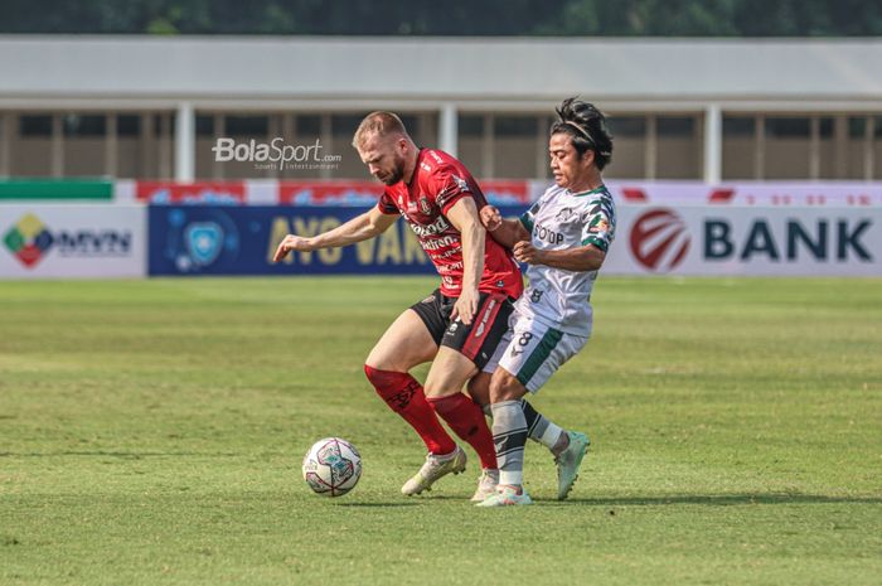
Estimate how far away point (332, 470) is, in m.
18.453
